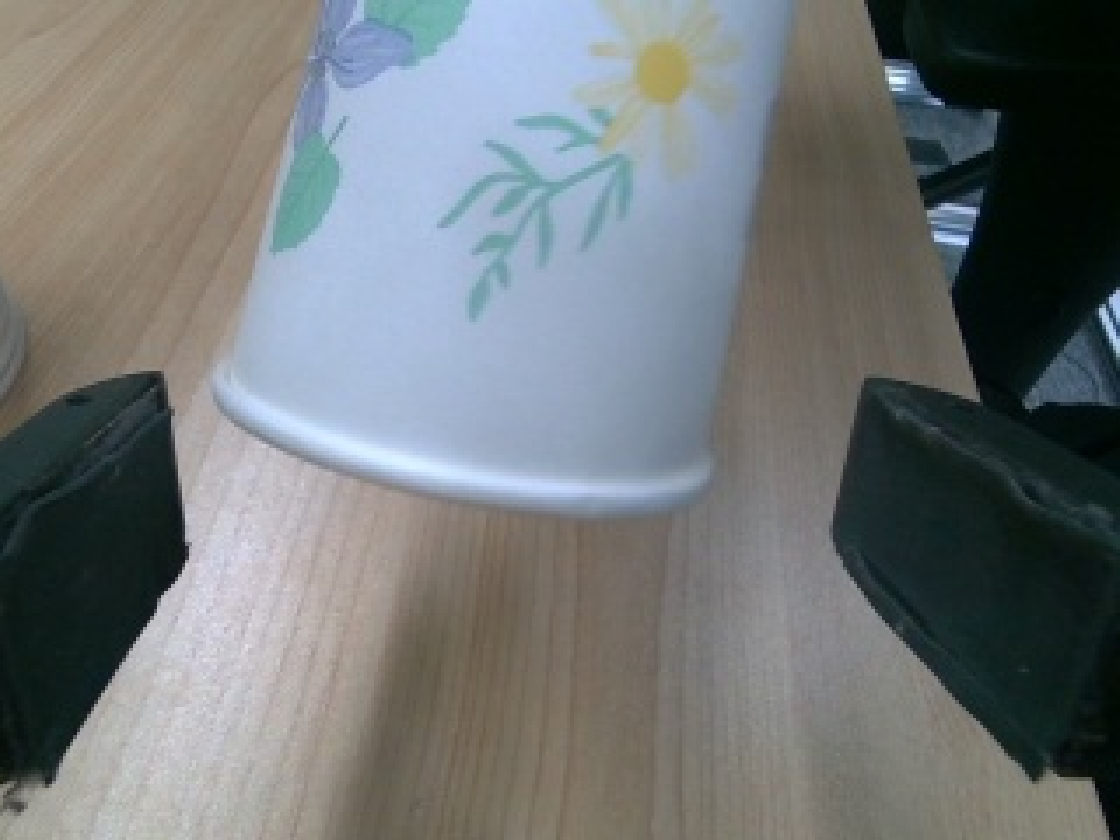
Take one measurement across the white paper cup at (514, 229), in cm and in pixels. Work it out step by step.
True size ≈ 5.8 cm
Opposite edges: (279, 188), (741, 270)
Apparent size = sqrt((741 - 279)^2 + (270 - 188)^2) = 469 px
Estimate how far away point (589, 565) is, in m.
0.175
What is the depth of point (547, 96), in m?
0.081
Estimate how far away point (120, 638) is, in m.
0.082
